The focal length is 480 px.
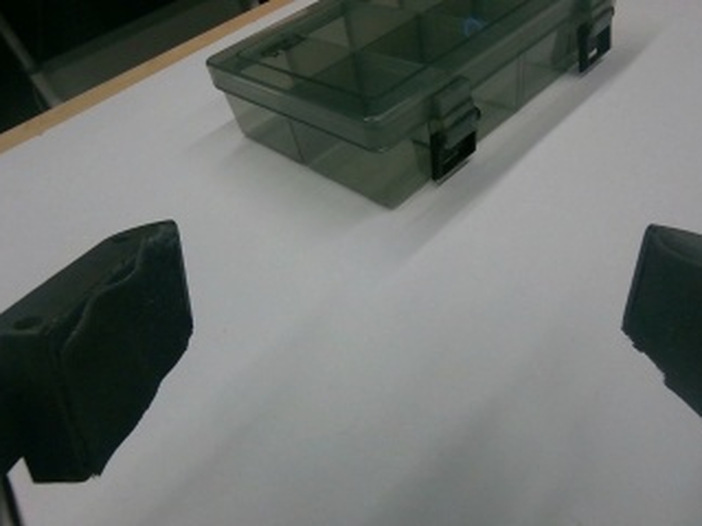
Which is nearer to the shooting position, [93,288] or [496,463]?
[93,288]

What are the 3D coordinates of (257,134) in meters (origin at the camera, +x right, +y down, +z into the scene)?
(-0.052, -0.073, 0.270)

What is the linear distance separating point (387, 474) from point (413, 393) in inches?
1.03

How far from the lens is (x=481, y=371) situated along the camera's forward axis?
0.149 meters

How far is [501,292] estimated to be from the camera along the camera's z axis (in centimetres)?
16.8

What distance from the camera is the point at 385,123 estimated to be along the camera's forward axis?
181 mm

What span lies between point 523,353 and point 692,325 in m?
0.076

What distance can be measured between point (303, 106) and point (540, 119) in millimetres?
122

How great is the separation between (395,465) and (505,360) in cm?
4.8

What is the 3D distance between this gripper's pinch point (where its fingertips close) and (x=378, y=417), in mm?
53

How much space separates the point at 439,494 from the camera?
0.412ft

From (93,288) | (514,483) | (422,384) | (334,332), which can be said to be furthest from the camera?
(334,332)

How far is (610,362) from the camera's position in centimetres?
14.1

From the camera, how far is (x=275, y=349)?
0.562 ft

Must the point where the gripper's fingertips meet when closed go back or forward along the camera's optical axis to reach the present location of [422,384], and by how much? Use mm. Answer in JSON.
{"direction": "forward", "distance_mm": 38}

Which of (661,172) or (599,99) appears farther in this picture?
(599,99)

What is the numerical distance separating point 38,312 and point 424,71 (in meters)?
0.174

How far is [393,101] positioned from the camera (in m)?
0.186

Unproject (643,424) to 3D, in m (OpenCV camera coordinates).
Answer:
(0.081, 0.045, 0.127)

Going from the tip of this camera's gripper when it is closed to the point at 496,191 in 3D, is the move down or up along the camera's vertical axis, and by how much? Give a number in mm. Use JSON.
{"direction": "up", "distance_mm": 38}

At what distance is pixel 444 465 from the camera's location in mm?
130

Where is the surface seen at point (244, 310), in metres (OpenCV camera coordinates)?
(-0.041, 0.019, 0.188)

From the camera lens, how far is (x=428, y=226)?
0.656 ft

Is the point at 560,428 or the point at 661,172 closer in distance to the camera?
the point at 560,428

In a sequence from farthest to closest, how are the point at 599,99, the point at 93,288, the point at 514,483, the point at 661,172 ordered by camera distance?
1. the point at 599,99
2. the point at 661,172
3. the point at 514,483
4. the point at 93,288

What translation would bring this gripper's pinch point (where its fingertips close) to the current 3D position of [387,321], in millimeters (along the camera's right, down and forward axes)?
(-2, 14, 58)

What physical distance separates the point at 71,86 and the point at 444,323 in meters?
1.719
